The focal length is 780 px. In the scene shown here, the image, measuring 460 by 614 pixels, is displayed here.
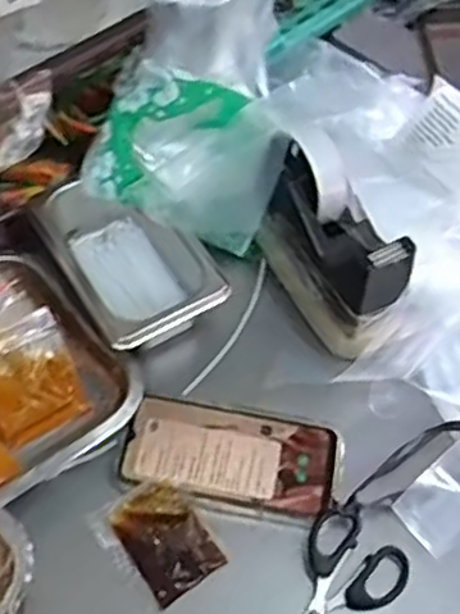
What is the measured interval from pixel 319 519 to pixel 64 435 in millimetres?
204

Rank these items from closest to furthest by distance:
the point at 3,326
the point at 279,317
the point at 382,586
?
the point at 382,586
the point at 3,326
the point at 279,317

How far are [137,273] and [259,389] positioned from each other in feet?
0.50

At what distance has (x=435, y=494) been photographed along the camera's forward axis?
1.889 feet

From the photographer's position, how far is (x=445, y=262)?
2.198ft

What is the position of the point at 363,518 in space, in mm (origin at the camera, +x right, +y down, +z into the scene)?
(97, 154, 564)

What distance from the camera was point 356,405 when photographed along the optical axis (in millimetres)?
619

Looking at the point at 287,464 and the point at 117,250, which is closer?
the point at 287,464

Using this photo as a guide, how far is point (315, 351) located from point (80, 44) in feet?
1.01

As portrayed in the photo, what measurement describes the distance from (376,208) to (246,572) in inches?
12.75

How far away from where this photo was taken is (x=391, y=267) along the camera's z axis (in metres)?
0.58

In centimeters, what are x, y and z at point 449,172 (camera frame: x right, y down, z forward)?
(19.4, -11.9, 69.4)

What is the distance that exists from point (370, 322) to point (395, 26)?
0.40m

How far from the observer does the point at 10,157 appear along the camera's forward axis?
23.35 inches

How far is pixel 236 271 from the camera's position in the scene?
69.7 centimetres

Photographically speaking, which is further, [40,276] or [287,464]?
[40,276]

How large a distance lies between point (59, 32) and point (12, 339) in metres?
0.24

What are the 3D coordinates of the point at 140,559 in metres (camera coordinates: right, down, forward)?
(-0.064, 0.180, 0.554)

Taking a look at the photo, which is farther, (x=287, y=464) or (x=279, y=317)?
(x=279, y=317)

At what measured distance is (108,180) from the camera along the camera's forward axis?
25.35 inches

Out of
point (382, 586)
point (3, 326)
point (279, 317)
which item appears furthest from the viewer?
point (279, 317)

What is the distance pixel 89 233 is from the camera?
69.9 cm

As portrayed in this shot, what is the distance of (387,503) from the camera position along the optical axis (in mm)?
573
